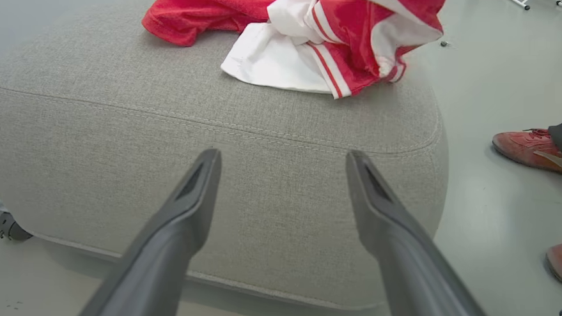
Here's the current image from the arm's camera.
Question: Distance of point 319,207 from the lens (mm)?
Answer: 285

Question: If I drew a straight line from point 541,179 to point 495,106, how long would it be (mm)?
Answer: 364

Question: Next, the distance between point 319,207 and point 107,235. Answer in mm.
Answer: 256

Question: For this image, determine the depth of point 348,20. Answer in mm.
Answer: 276

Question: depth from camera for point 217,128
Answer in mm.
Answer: 280

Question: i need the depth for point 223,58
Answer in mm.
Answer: 320

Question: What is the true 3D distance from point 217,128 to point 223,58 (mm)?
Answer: 87

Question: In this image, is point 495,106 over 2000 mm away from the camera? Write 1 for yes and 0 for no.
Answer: 0

